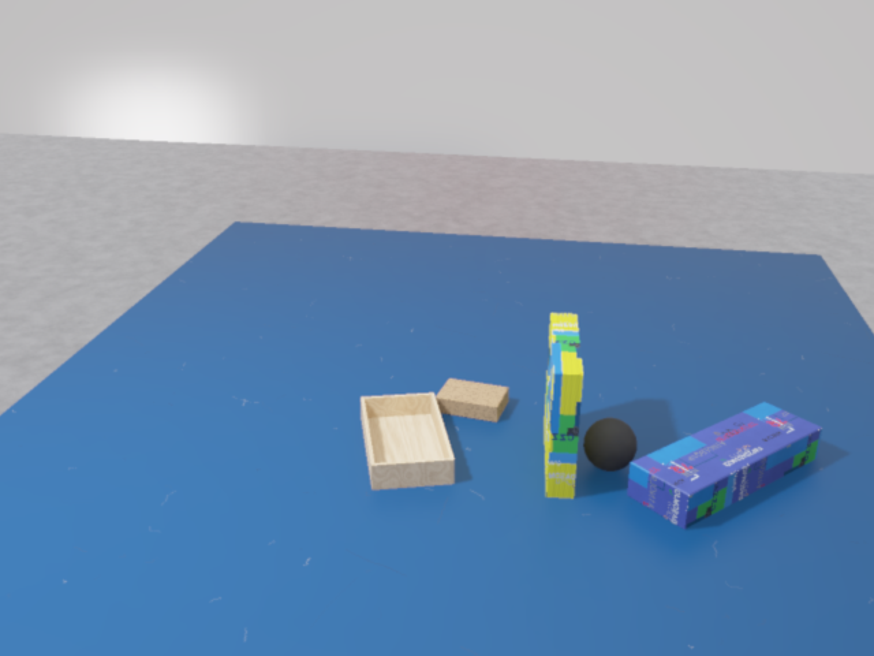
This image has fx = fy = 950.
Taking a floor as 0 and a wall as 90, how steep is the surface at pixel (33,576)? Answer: 0 deg
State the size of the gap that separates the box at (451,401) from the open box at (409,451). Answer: 0.4 cm
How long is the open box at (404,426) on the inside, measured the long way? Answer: 10.1 cm
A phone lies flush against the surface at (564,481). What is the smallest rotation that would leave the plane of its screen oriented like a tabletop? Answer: 90 deg
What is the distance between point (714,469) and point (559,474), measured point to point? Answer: 10.8 cm
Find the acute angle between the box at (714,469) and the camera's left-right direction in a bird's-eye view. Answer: 37 deg
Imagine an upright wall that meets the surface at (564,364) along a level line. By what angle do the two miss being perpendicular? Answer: 0 deg
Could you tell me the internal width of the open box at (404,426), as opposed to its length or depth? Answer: 5.5 cm
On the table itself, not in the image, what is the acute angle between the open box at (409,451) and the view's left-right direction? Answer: 82 deg
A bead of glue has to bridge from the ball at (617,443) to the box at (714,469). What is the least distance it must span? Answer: 1.5 cm
